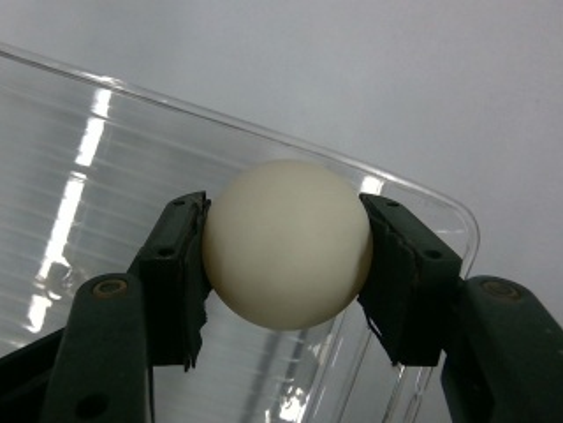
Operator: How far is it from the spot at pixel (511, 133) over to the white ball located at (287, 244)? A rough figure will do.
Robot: 17 centimeters
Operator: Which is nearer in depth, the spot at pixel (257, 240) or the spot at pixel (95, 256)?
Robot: the spot at pixel (257, 240)
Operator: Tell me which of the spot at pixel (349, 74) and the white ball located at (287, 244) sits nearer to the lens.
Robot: the white ball located at (287, 244)
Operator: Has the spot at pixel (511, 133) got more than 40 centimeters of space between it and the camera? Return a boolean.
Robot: false
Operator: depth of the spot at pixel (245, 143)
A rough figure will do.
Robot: 17 centimeters
